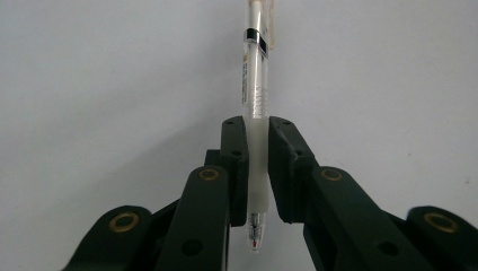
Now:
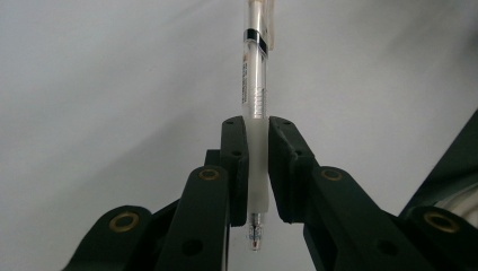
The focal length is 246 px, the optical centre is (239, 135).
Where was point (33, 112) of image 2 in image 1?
[175, 39]
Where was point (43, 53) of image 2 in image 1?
out of view
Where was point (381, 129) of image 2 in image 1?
out of view
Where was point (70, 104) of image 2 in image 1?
[205, 36]
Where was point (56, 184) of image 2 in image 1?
[187, 104]
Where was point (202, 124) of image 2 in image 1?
[319, 73]
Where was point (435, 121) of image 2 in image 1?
out of view
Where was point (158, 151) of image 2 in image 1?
[277, 91]
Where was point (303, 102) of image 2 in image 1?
[419, 67]
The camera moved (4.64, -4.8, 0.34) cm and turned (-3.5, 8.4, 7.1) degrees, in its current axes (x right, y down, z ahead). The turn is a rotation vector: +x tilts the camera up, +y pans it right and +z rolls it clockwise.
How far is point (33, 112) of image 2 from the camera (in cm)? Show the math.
Same point in image 1: (175, 39)
Lens distortion: small
Without the rotation = (175, 39) rotated by (3.5, -8.4, -7.1) degrees = (119, 27)
Disparity in x = 119 - 33 = 86 px
Pixels from centre = 119 - 239 = -120 px
Depth = (focal length * move right - pixels from centre * move ahead) / disparity = (246 * 4.64 - (-120) * 0.34) / 86 = (1141.44 - (-40.8)) / 86 = 1182.24 / 86 = 13.7 cm
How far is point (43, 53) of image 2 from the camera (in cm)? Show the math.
Same point in image 1: out of view, so can't triangulate
Estimated depth ~ 14.0 cm
